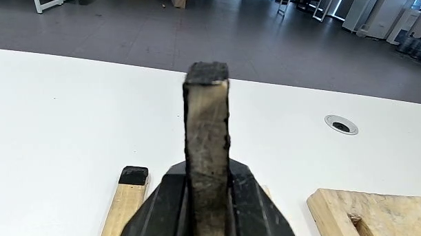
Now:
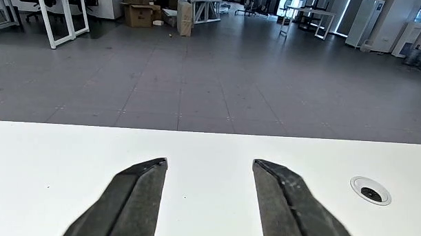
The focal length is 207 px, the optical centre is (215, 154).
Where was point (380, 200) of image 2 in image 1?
[348, 131]
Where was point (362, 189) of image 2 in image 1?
[334, 123]
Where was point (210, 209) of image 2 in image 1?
hidden
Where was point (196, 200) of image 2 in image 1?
hidden
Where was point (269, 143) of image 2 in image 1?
[255, 86]
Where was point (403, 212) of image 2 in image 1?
[366, 141]
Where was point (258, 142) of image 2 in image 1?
[245, 84]
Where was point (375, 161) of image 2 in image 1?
[349, 107]
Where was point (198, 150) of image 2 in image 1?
hidden
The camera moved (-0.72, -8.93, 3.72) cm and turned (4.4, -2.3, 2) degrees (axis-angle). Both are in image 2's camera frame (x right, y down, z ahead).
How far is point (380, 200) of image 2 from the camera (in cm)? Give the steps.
Match in image 1: (348, 131)
Lens distortion: small
With the camera's turn undone = (348, 131) rotated by (-4.4, 2.3, -2) degrees = (358, 142)
Shift in y = 142 - 200 = -58 px
Pixels from centre = 142 - 154 = -12 px
Depth = (focal length · move down - pixels from centre · move ahead) / shift = (207 · (-8.93) - (-12) · 3.72) / (-58) = (-1848.51 - (-44.64)) / (-58) = -1803.87 / (-58) = 31.1 cm
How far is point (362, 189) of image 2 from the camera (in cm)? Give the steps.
Match in image 1: (334, 123)
Lens distortion: small
With the camera's turn undone = (334, 123) rotated by (-4.4, 2.3, -2) degrees = (343, 134)
Shift in y = 134 - 189 = -55 px
Pixels from centre = 134 - 154 = -20 px
Depth = (focal length · move down - pixels from centre · move ahead) / shift = (207 · (-8.93) - (-20) · 3.72) / (-55) = (-1848.51 - (-74.4)) / (-55) = -1774.11 / (-55) = 32.3 cm
